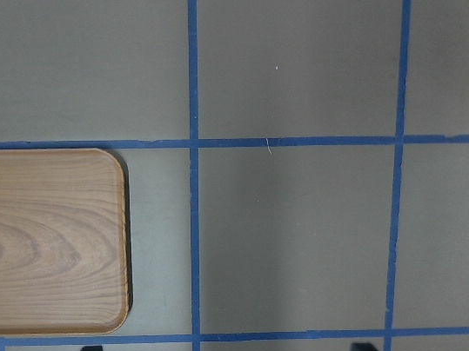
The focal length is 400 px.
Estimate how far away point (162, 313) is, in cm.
49.9
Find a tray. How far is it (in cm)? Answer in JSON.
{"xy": [19, 251], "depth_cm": 48.3}
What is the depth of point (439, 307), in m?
0.50
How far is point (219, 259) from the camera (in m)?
0.49
